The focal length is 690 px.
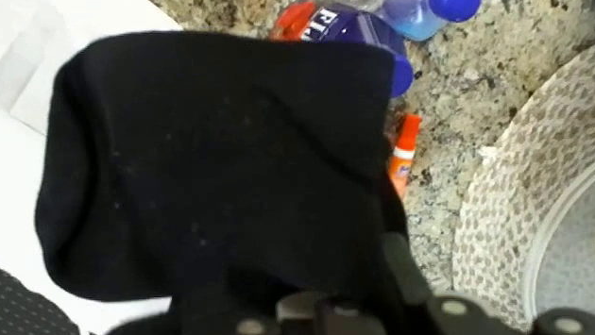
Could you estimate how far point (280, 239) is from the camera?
0.486 ft

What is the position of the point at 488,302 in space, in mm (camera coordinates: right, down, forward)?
(182, 130, 672)

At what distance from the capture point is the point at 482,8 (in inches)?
22.27

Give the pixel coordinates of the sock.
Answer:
[218,159]

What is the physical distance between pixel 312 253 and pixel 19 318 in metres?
1.589

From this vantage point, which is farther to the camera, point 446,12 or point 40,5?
point 40,5

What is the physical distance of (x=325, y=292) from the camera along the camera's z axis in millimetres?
142

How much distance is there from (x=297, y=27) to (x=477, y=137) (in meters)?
0.180

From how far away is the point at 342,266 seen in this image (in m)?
0.144

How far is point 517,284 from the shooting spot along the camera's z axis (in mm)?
674

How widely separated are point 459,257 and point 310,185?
52.3 centimetres

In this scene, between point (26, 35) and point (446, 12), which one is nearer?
point (446, 12)

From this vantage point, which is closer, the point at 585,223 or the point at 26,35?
the point at 26,35

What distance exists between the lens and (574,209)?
2.113 ft

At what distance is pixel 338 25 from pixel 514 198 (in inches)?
9.41

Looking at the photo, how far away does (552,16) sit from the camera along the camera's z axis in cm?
58.9

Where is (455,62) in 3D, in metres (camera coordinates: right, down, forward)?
(0.125, -0.083, 0.575)

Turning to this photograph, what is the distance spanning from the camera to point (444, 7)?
48.8 centimetres
